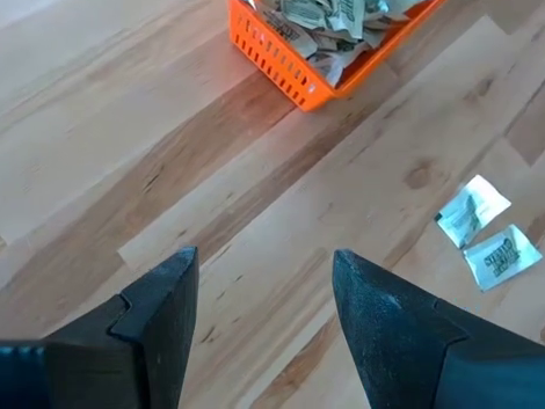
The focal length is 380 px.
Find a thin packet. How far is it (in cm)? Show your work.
Pixel: (501, 257)
Edges: (491, 237), (513, 276)
Size in pixels = sqrt((513 - 491)**2 + (276 - 237)**2) = 45 px
Physical size ~ 3.7 cm
Distance = focal length * physical size / size in pixels = 380 * 3.7 / 45 = 31.2 cm
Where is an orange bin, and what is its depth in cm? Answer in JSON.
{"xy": [266, 49], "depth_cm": 27.1}
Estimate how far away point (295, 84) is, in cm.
27.4
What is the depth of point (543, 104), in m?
0.37
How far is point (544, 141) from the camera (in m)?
0.35
